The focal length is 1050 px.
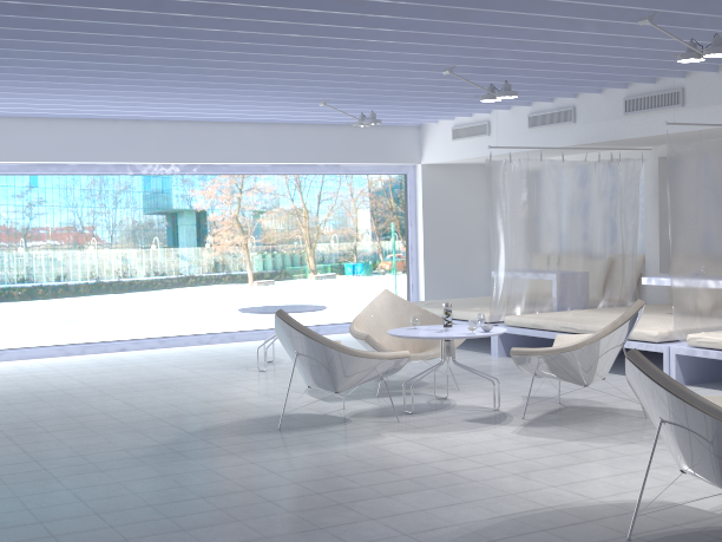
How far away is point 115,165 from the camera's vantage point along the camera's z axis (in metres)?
11.0

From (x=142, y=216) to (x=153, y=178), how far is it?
19.5 inches

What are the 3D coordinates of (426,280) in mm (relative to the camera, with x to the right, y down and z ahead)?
(799, 116, 12819)

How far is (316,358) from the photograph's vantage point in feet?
21.6

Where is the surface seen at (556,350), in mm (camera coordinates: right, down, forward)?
(1208, 490, 6496)

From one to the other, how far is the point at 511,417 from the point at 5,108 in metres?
5.97

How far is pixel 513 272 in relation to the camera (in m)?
9.98

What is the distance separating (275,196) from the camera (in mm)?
13747

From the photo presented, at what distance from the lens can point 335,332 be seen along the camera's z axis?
40.6 feet

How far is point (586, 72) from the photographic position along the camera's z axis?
27.9 feet

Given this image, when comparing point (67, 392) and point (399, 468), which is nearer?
point (399, 468)

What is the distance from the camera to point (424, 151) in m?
12.7

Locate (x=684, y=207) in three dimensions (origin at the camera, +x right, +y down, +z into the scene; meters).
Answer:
(2.45, -0.48, 7.96)

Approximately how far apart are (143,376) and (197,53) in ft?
10.6

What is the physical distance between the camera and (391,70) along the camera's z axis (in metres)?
8.41

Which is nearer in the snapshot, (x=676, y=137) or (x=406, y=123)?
(x=676, y=137)

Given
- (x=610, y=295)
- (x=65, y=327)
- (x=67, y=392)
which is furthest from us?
(x=65, y=327)

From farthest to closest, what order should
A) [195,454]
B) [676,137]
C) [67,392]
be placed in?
[676,137] > [67,392] > [195,454]

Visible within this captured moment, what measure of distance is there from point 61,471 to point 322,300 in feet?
28.4

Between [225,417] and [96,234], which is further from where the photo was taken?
[96,234]

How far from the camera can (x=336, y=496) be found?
4920mm

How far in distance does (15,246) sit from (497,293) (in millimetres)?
5792

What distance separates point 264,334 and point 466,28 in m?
6.01
